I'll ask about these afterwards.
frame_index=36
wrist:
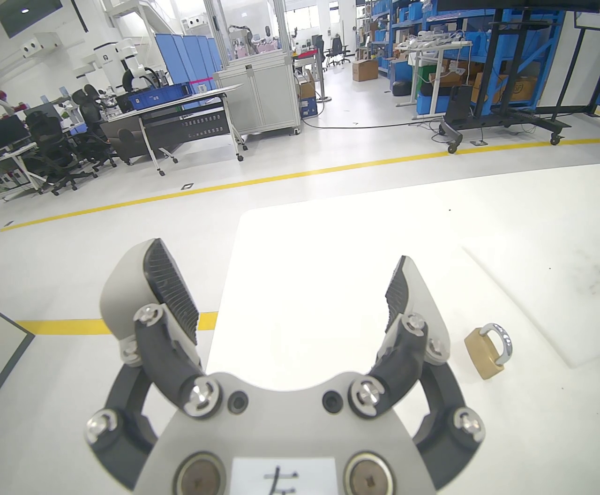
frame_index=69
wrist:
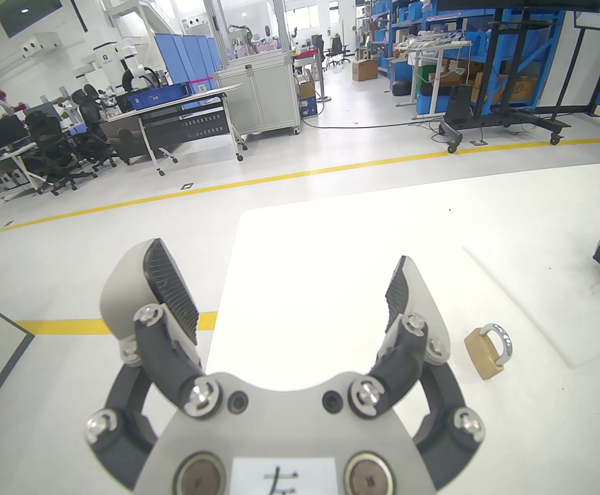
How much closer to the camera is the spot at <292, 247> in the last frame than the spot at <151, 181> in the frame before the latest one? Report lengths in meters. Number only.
2.32
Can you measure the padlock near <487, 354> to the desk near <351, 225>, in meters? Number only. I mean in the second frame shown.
0.27
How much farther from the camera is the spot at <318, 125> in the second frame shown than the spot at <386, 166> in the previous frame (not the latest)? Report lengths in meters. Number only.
1.14
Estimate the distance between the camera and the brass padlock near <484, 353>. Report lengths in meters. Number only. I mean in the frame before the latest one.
0.22
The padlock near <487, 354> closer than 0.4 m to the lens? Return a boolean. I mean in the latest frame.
True
